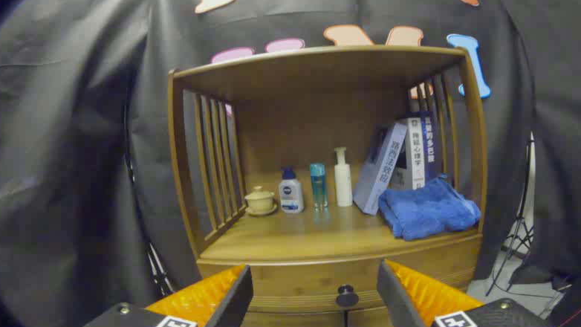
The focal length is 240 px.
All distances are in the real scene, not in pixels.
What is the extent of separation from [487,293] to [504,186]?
2.231 feet

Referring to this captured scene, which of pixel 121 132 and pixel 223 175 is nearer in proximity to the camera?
pixel 223 175

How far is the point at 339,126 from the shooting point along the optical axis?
0.709m

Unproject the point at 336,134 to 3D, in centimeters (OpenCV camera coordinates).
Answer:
(13.7, -10.1, 71.2)

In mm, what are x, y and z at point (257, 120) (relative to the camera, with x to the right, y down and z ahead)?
(-103, -150, 734)

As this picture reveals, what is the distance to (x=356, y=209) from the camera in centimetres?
61.9

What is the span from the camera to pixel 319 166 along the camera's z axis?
642mm

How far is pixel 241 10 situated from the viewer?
0.717 metres

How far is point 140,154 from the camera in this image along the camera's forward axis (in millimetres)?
697

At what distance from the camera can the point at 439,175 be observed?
1.596 ft

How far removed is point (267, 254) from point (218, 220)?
0.174 metres

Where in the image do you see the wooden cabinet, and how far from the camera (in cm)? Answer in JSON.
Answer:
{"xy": [325, 217], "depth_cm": 58.6}

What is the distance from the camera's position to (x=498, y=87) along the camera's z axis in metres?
0.659

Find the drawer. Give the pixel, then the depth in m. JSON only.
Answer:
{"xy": [310, 287], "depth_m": 0.370}

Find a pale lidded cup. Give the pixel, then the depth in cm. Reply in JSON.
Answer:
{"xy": [260, 200], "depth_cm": 64.3}

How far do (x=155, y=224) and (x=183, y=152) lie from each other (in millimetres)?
470

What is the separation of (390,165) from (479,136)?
0.758ft

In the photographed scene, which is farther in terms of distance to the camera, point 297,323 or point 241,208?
point 241,208

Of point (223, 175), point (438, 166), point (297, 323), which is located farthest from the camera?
point (223, 175)

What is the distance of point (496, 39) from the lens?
630 millimetres

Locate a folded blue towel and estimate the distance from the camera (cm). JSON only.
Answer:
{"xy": [428, 209], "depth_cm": 37.2}
